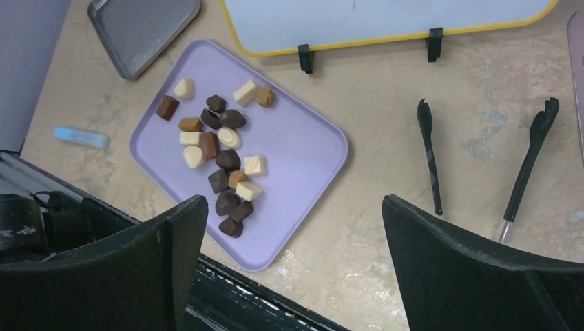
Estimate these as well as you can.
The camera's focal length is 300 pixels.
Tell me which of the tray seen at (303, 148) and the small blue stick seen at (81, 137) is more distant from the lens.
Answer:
small blue stick
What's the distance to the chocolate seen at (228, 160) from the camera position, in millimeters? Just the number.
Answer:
405
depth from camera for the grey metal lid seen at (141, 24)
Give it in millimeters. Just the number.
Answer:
504
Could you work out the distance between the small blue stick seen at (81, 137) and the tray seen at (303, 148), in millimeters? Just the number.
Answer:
407
